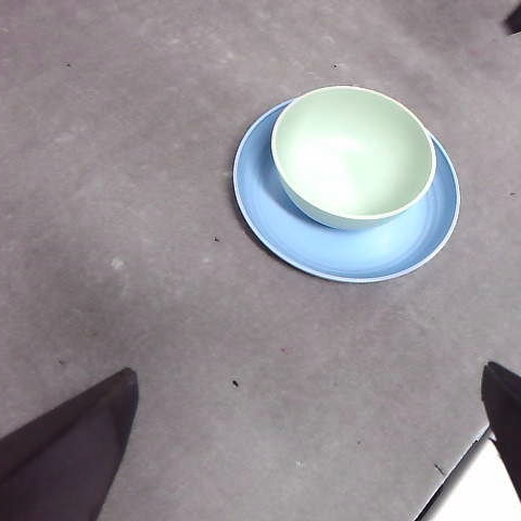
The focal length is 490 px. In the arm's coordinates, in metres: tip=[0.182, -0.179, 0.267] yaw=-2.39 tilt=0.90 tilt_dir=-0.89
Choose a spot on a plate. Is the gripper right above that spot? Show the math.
Plate: at (315, 244)
Going straight down, the gripper lands at: (283, 494)
Offset right in the image ≈ 0.022 m
Offset up in the image ≈ 0.193 m
Image right, in the arm's axes = (cos(yaw), sin(yaw)) = (cos(-2.39), sin(-2.39)) = (-0.731, -0.683)
Image up, in the arm's axes = (-sin(yaw), cos(yaw)) = (0.683, -0.731)
Move = offset right * image right + offset up * image up = 0.022 * (-0.731, -0.683) + 0.193 * (0.683, -0.731) = (0.116, -0.156) m
Target = tip + move = (0.182, -0.179) + (0.116, -0.156) = (0.298, -0.335) m
Distance to move = sqrt(0.116^2 + (-0.156)^2) = 0.194 m
Lined up (within 0.02 m)? 0.194 >= 0.02, so no
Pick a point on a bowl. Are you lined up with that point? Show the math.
Bowl: at (354, 157)
Going straight down, the gripper lands at: (283, 494)
Offset right in the image ≈ 0.059 m
Offset up in the image ≈ 0.287 m
Image right, in the arm's axes = (cos(yaw), sin(yaw)) = (cos(-2.39), sin(-2.39)) = (-0.731, -0.683)
Image up, in the arm's axes = (-sin(yaw), cos(yaw)) = (0.683, -0.731)
Move = offset right * image right + offset up * image up = 0.059 * (-0.731, -0.683) + 0.287 * (0.683, -0.731) = (0.153, -0.250) m
Target = tip + move = (0.182, -0.179) + (0.153, -0.250) = (0.335, -0.429) m
Distance to move = sqrt(0.153^2 + (-0.250)^2) = 0.293 m
Lined up (within 0.02 m)? 0.293 >= 0.02, so no
